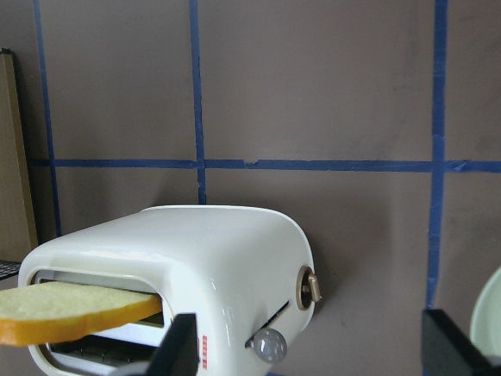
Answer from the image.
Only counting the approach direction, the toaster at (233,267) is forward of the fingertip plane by 12.5 centimeters.
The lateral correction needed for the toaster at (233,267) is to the left.
